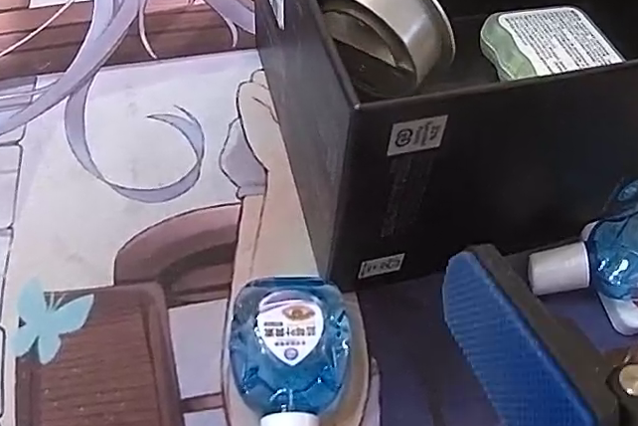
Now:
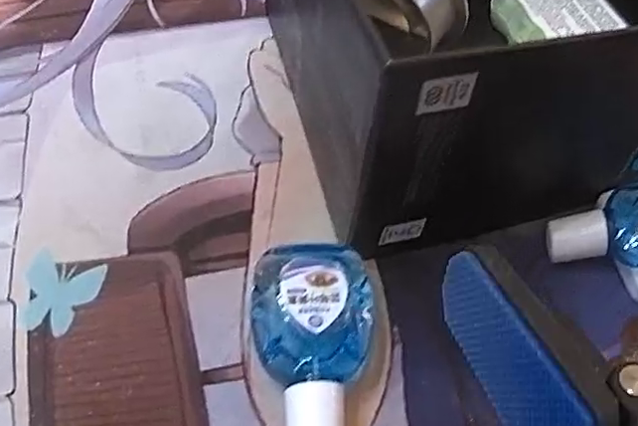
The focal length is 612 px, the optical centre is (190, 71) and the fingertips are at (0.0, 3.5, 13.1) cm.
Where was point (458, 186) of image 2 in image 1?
[435, 222]
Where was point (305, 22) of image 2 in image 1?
[288, 58]
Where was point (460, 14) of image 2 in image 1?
[446, 47]
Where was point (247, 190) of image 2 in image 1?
[232, 222]
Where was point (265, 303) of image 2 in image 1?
[244, 334]
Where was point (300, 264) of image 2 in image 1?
[278, 297]
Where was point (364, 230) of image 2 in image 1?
[341, 265]
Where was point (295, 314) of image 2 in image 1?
[271, 347]
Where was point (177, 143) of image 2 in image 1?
[165, 176]
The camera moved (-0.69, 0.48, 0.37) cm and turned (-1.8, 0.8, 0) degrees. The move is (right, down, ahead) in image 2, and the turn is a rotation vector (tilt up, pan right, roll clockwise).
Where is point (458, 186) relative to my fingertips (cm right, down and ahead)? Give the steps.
Same point in image 1: (435, 222)
Lens distortion: too large to triangulate
Estimated depth ≈ 13.9 cm
Right of the camera ≈ 6.6 cm
Down from the camera ≈ 2.8 cm
From the fingertips = (right, down, depth) - fingertips = (6.6, 2.8, 13.9) - (0.0, 3.5, 13.1) = (6.6, -0.7, 0.8) cm
Would the fingertips close on that exact spot? no
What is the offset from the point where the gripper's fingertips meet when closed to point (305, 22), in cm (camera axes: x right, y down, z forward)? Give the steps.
Same point in image 1: (288, 58)
Lens distortion: small
Corrected for the turn = (288, 58) rotated by (1.8, -0.8, 0) degrees = (279, 39)
Disparity in x = 279 - 305 = -26 px
Pixels from centre = 279 - 190 = 89 px
Depth = (focal length · move right - pixels from centre · move ahead) / disparity = (612 · (-0.69) - 89 · 0.37) / (-26) = (-422.28 - 32.93) / (-26) = -455.21 / (-26) = 17.5 cm
Right of the camera = (x - centre x) · depth / focal length = (305 - 190) · 17.5 / 612 = 3.3 cm
Down from the camera = (y - centre y) · depth / focal length = (22 - 71) · 17.5 / 612 = -1.4 cm
From the fingertips = (right, down, depth) - fingertips = (3.3, -1.4, 17.5) - (0.0, 3.5, 13.1) = (3.3, -4.9, 4.4) cm
Would the fingertips close on that exact spot? no
